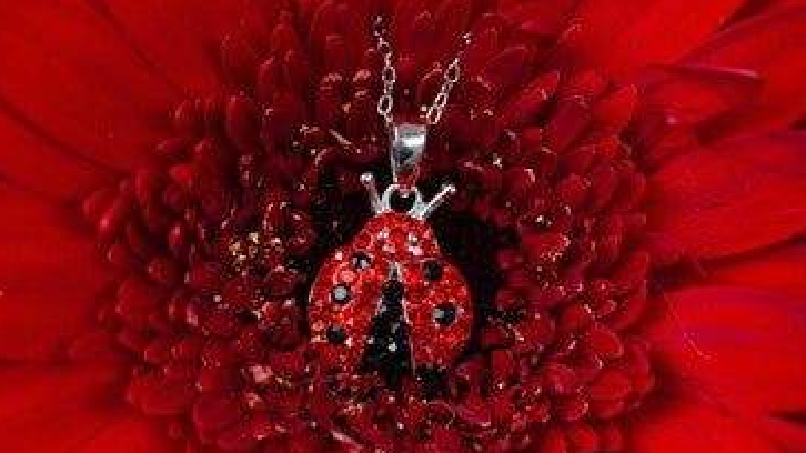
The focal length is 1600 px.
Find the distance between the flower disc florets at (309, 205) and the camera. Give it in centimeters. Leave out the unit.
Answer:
14.8
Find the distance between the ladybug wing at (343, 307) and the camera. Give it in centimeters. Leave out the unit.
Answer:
13.8
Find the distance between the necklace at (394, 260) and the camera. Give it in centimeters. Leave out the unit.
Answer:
13.8
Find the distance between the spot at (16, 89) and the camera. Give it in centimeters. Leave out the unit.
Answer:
13.2
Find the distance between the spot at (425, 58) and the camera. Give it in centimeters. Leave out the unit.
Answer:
14.7
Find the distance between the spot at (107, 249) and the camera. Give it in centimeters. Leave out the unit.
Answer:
13.6
